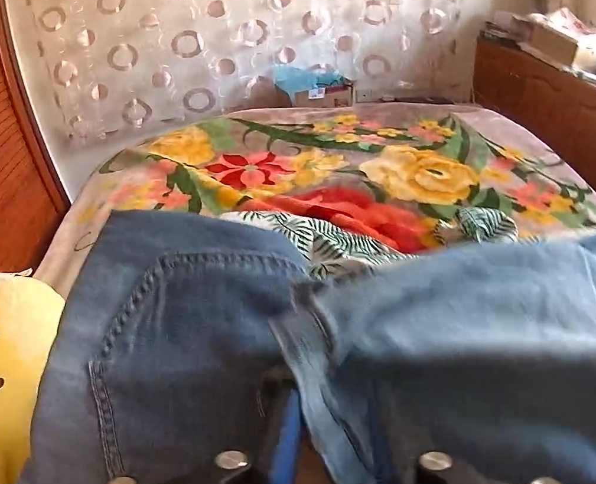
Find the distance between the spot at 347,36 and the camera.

The spot at 347,36 lies at roughly 1.57 meters from the camera.

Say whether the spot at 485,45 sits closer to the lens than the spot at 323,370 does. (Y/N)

N

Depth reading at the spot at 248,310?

The distance from the camera to the spot at 248,310 is 0.19 meters.

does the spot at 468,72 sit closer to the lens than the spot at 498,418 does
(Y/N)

N

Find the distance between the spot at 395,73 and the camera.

The photo places the spot at 395,73 at a depth of 1.68 meters.

